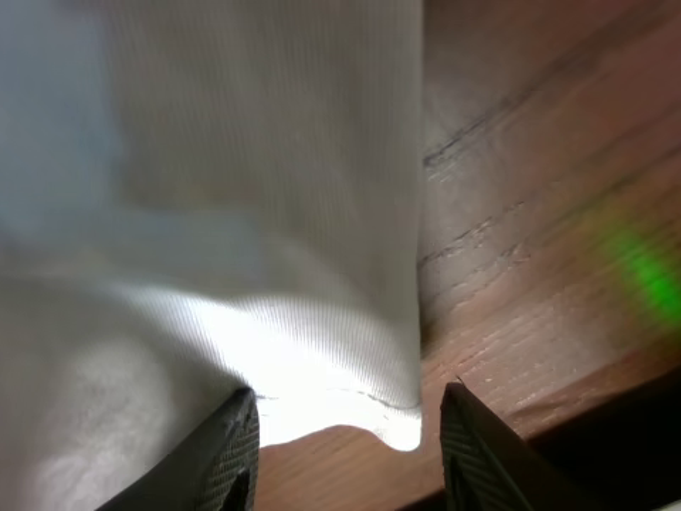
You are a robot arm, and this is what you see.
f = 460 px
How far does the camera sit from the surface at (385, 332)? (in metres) 0.090
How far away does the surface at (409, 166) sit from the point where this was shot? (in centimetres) 6.5
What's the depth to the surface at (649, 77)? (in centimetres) 6.0
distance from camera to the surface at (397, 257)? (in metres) 0.078
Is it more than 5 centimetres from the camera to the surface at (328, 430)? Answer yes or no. Yes.
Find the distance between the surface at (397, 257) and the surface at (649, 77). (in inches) 1.7
